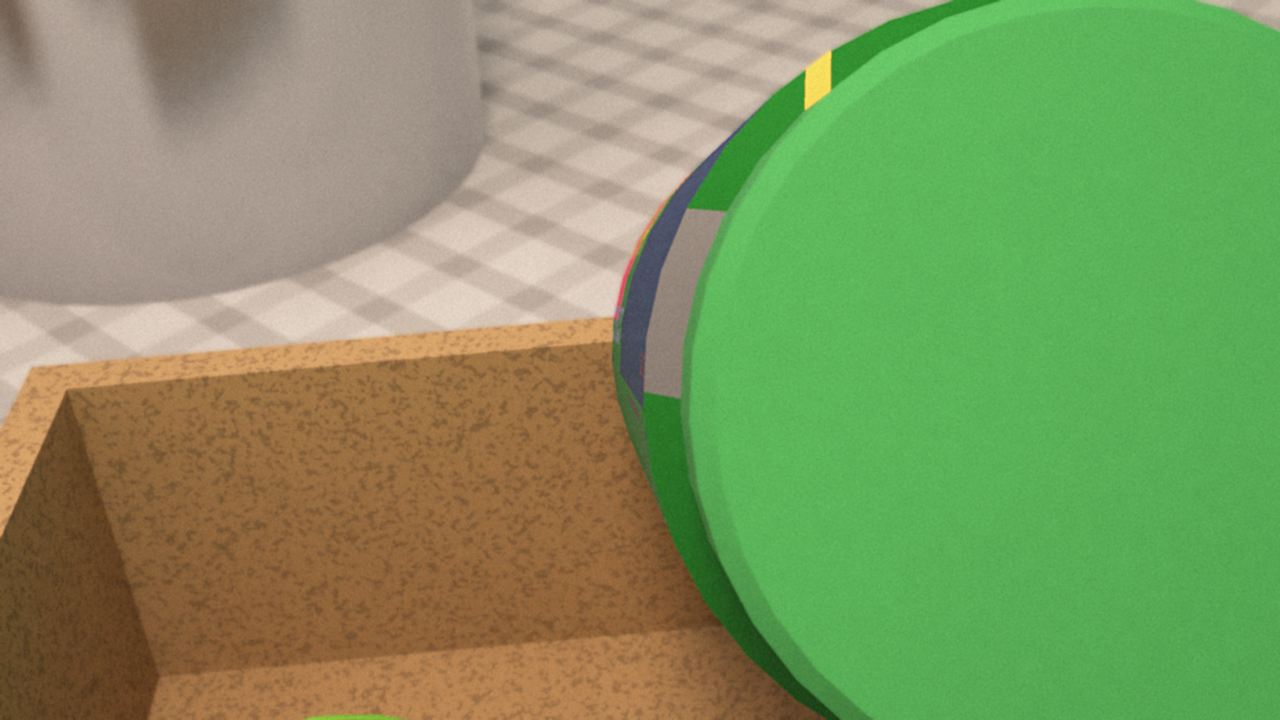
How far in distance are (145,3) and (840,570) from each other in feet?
1.07

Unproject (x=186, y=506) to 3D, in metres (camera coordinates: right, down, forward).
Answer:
(-0.087, 0.028, 0.294)

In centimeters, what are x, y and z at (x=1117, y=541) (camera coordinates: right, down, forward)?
(4.2, 1.6, 13.6)

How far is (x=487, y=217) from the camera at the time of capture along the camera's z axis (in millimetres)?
486

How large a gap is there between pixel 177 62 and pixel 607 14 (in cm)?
24.9

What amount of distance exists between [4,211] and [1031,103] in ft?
1.24

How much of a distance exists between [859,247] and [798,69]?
449mm

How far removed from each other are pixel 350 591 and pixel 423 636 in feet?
0.06

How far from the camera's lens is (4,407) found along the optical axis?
0.41 metres

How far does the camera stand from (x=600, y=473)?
0.30m

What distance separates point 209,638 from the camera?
31.3 cm

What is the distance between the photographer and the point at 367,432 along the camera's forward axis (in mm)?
288

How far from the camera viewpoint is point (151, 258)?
445 mm

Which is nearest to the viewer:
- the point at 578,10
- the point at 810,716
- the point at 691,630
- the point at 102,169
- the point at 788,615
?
the point at 788,615

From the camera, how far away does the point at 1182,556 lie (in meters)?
0.14

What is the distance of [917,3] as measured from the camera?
0.62 meters

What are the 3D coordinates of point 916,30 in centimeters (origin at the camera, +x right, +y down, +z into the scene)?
(2.7, -3.2, 15.1)

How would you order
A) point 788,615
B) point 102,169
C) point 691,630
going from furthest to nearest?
point 102,169 > point 691,630 > point 788,615

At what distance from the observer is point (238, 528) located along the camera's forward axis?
0.30m

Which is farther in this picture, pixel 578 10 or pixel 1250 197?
pixel 578 10

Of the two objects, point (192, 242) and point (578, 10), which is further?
point (578, 10)

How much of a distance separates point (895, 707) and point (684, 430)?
1.23 inches

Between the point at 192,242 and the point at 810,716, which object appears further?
the point at 192,242
